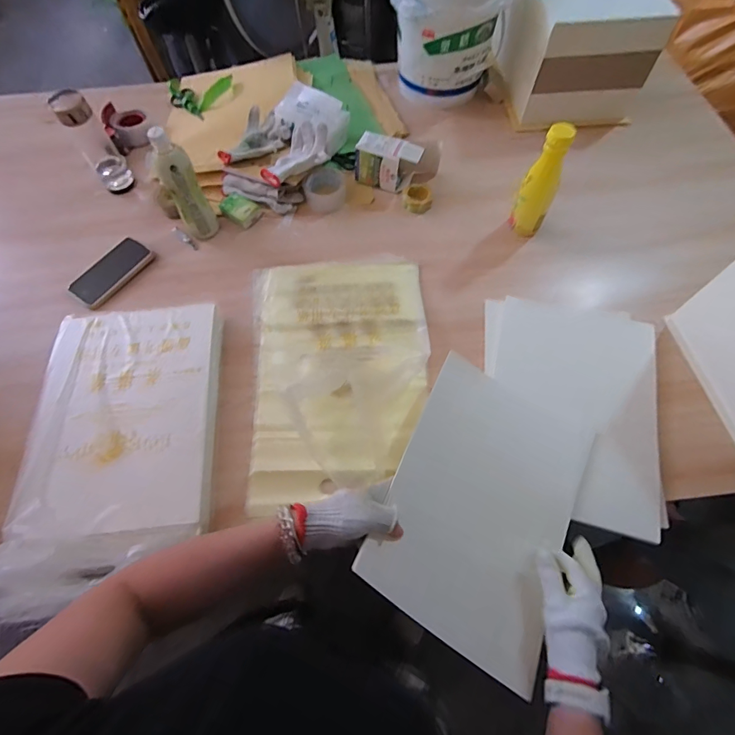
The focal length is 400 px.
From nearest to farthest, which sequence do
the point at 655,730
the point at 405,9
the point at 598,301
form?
the point at 598,301 < the point at 405,9 < the point at 655,730

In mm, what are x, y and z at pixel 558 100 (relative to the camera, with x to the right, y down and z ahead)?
(437, -611, 922)

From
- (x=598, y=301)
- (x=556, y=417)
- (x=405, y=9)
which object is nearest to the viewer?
(x=556, y=417)

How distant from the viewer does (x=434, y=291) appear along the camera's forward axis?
2.512ft

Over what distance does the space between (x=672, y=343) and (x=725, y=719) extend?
1.05 meters

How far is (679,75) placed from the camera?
979 mm

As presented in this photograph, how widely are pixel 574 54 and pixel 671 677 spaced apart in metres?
1.60

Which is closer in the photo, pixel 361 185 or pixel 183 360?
pixel 183 360

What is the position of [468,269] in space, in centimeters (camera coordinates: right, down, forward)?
(19.5, -19.0, 78.1)

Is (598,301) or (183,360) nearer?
(183,360)

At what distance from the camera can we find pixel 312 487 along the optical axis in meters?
0.62

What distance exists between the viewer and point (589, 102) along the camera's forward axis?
95.6 centimetres

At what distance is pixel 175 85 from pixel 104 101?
0.19 metres

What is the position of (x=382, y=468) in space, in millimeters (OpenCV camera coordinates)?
(23, 152, 605)

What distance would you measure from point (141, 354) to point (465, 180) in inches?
29.38

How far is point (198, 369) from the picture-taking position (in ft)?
2.19

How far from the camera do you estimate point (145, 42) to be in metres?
1.95

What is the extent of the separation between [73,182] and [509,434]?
111.0cm

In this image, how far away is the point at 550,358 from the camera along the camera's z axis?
27.36 inches

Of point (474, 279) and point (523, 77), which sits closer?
point (474, 279)

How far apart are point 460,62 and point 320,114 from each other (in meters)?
0.35

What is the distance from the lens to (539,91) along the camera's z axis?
2.933ft

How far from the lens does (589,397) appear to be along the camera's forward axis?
64.6cm
